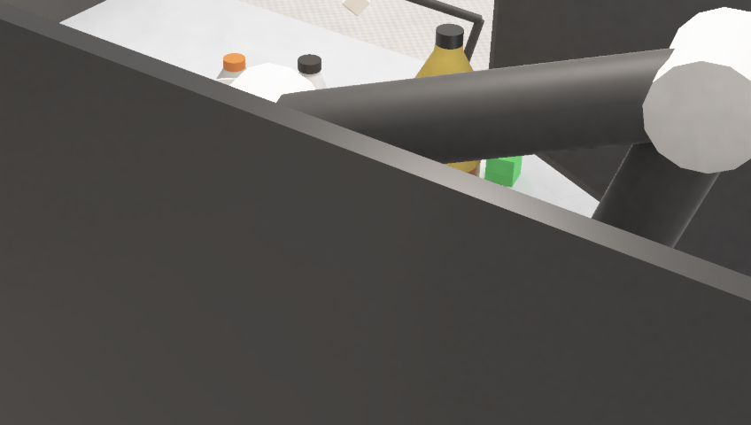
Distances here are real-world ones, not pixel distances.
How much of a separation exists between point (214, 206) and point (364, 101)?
189 millimetres

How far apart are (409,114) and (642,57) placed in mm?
179

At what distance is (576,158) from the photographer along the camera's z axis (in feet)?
4.975

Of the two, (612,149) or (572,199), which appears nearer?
(612,149)

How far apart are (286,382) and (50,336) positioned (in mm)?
252

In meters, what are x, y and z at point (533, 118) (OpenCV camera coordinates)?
(0.118, -0.071, 0.993)

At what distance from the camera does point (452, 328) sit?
80.7cm

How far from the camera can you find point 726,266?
1.348m

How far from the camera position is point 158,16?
213.5 cm

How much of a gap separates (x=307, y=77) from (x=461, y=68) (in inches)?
12.09

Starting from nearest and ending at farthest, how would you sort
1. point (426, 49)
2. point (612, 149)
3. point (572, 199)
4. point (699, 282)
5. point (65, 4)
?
1. point (699, 282)
2. point (612, 149)
3. point (572, 199)
4. point (65, 4)
5. point (426, 49)

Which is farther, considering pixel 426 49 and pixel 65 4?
pixel 426 49

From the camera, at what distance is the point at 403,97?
39.99 inches

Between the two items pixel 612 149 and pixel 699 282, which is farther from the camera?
pixel 612 149

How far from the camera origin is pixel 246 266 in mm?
893

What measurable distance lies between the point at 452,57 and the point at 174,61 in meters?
0.712

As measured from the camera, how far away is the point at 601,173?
1.484 m

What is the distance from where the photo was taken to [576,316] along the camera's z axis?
74.6 centimetres

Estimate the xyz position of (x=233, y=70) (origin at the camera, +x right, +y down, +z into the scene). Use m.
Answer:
(-0.190, -0.190, 1.779)

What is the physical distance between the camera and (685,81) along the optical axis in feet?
3.125

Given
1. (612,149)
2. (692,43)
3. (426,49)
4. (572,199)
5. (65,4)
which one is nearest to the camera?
(692,43)

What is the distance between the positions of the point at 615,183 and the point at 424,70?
16.34 inches

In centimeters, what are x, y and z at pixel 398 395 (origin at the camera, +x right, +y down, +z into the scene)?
(1.5, 11.9, 86.3)
